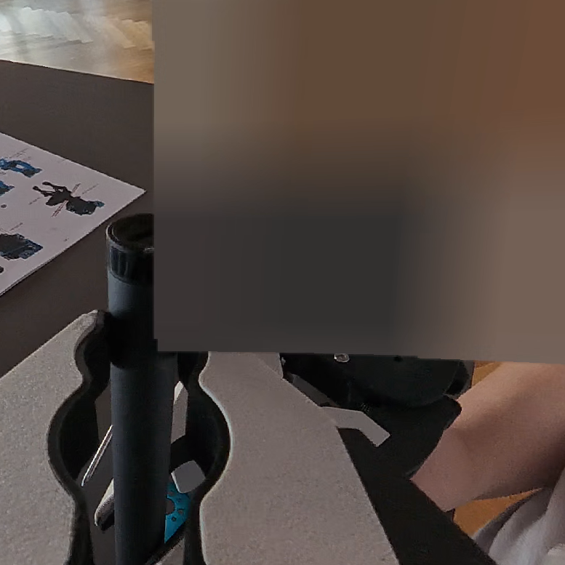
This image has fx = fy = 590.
- Estimate depth: point column 116, row 52.
A: 358.8 cm
B: 590.4 cm
- A: 358.8 cm
- What's the z-distance of point column 275, row 498 from the camera?
A: 8.1 cm
B: 4.2 cm
- A: 8.1 cm
- I want to know how far point column 376, row 421 is from the camera.
A: 22.8 cm
B: 39.1 cm
- A: 22.8 cm
- How far into the scene is point column 308, row 542, counting from the camera?
A: 4.3 cm
B: 12.7 cm
C: 7.4 cm
D: 21.8 cm
- C: 7.4 cm
- How far is point column 211, row 543 from where the picture was taken?
A: 7.2 cm
B: 5.0 cm
- A: 7.2 cm
